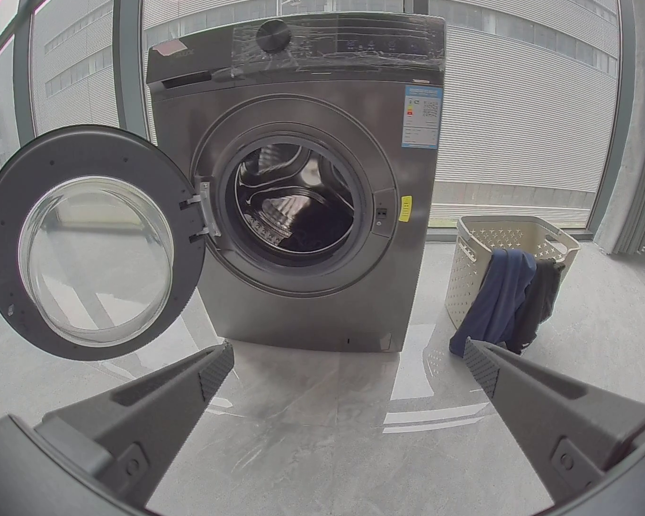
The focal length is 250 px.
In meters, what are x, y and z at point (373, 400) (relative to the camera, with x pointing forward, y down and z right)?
(0.602, 0.382, 0.128)

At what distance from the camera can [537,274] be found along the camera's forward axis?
20.17 inches

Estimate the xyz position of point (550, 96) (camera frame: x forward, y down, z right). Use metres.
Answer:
(0.795, -0.831, 1.224)

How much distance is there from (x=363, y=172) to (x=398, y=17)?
0.283 metres

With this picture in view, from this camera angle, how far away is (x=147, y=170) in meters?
0.371

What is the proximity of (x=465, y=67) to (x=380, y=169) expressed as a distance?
0.999 metres

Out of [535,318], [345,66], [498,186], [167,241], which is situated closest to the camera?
[345,66]

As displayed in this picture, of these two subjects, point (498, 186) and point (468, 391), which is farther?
point (498, 186)

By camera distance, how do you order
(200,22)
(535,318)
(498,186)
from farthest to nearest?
(498,186)
(200,22)
(535,318)

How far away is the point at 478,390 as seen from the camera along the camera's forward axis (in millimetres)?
572

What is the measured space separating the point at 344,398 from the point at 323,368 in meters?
0.114

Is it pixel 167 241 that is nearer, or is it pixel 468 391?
pixel 167 241

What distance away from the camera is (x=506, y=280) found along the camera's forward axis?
508 millimetres

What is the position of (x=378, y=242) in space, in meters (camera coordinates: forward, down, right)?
(0.508, -0.033, 0.117)

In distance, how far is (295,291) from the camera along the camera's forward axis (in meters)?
0.615

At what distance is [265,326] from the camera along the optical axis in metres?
0.706

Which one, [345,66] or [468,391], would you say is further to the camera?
[468,391]

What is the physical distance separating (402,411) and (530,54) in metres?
1.643

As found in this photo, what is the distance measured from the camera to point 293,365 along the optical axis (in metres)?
0.714

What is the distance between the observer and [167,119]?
1.345 feet

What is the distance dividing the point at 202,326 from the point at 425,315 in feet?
2.606

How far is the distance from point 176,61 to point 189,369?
1.745 feet

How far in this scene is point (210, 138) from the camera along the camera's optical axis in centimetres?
42.9
